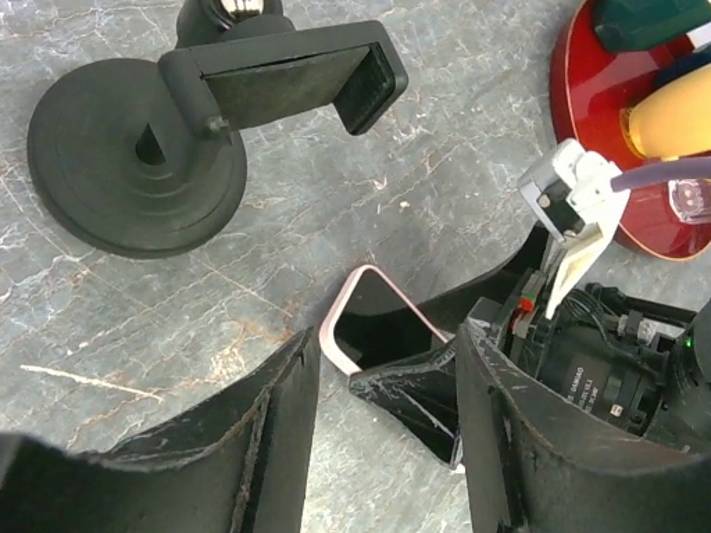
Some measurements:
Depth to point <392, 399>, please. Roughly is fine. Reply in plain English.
From where the picture was taken, point <392, 399> is about 314 millimeters away.

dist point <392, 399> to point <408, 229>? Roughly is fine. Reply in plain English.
In the real scene, point <392, 399> and point <408, 229> are separated by 139 millimeters, point to point.

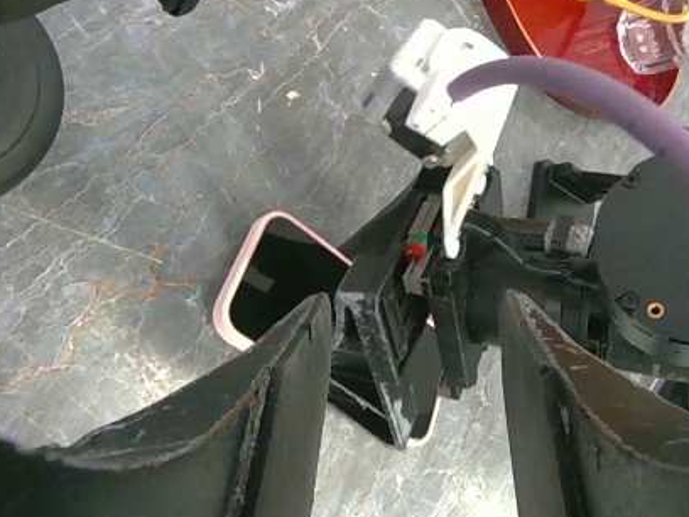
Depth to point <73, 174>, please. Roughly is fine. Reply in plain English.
From where the picture was taken, point <73, 174> is about 312 millimeters away.

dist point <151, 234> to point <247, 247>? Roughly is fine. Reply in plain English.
In the real scene, point <151, 234> and point <247, 247> are separated by 47 millimeters, point to point.

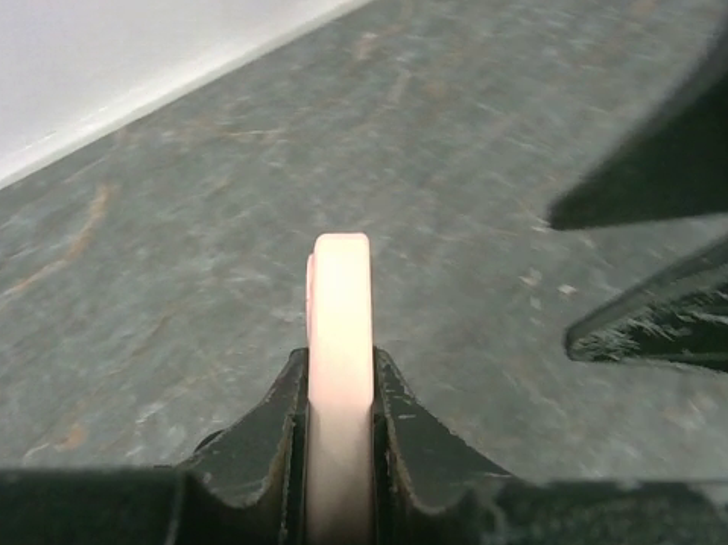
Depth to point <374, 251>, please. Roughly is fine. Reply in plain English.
From where the picture was taken, point <374, 251> is about 437 millimeters away.

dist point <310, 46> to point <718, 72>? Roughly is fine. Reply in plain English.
In the real scene, point <310, 46> and point <718, 72> are separated by 423 millimeters, point to point.

